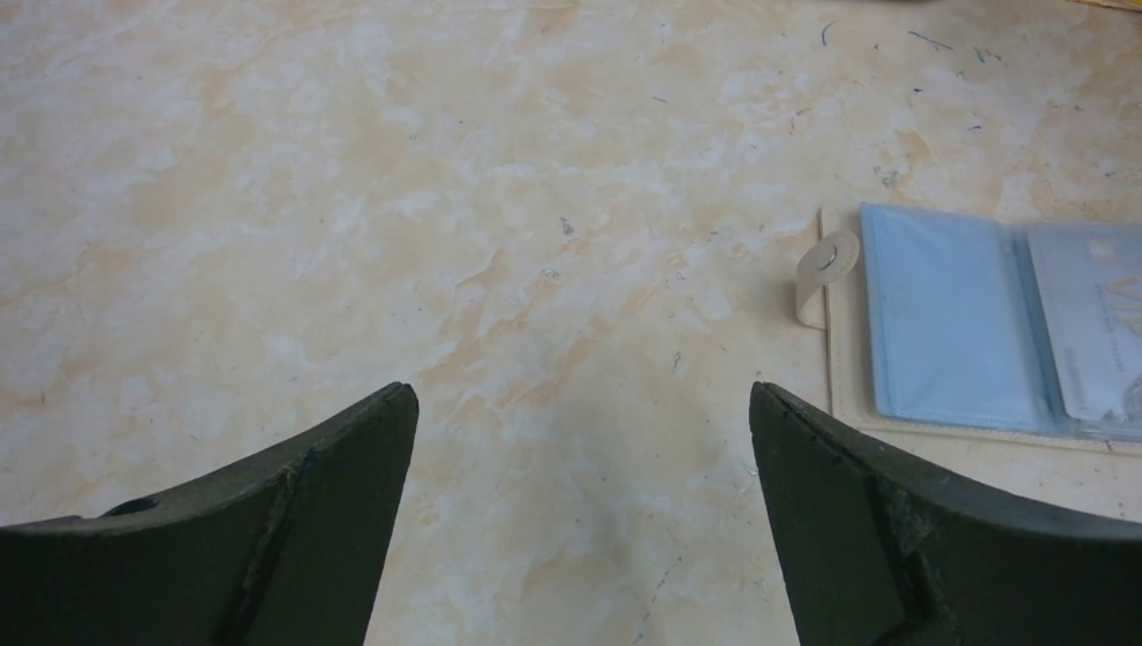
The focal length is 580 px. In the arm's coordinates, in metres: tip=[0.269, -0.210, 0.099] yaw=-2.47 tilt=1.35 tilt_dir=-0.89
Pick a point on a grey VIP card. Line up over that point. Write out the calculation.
Grey VIP card: pixel (1084, 255)
Where the gripper would land: (595, 474)
Error right in the picture ~ 0.208 m
Error up in the picture ~ 0.085 m
Picture right, in the arm's axes = (cos(yaw), sin(yaw)) = (cos(-2.47), sin(-2.47)) = (-0.783, -0.622)
Picture up, in the arm's axes = (-sin(yaw), cos(yaw)) = (0.622, -0.783)
Move = error right * picture right + error up * picture up = 0.208 * (-0.783, -0.622) + 0.085 * (0.622, -0.783) = (-0.110, -0.196) m
New position = tip + move = (0.269, -0.210) + (-0.110, -0.196) = (0.159, -0.406) m
Length of the move = sqrt((-0.110)**2 + (-0.196)**2) = 0.225 m
Already lined up (within 0.02 m)? 0.225 >= 0.02, so no
